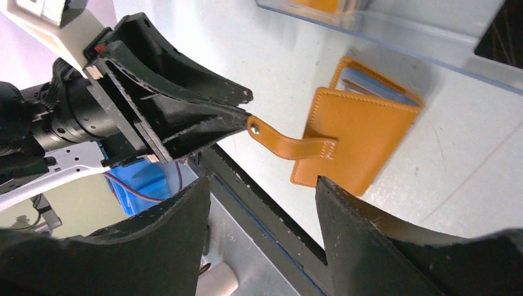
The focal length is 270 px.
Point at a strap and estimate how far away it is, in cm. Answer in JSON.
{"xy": [293, 149], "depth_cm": 20.7}
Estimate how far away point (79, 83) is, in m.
0.20
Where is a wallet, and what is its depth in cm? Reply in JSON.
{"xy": [362, 115], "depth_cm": 19.7}
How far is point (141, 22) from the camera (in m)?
0.21
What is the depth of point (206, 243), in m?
0.70
